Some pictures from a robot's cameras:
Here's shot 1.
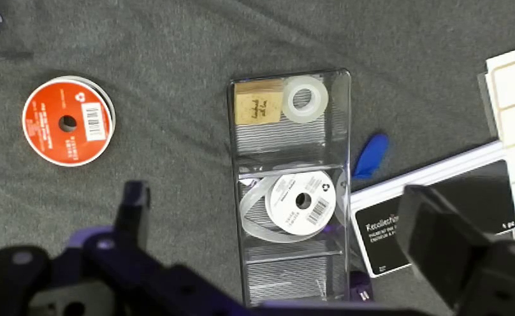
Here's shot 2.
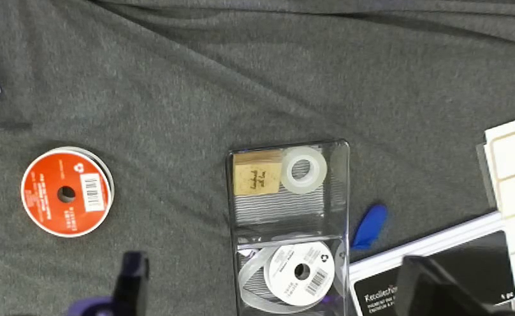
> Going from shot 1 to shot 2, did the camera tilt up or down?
Up
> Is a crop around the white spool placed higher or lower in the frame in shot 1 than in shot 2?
Higher
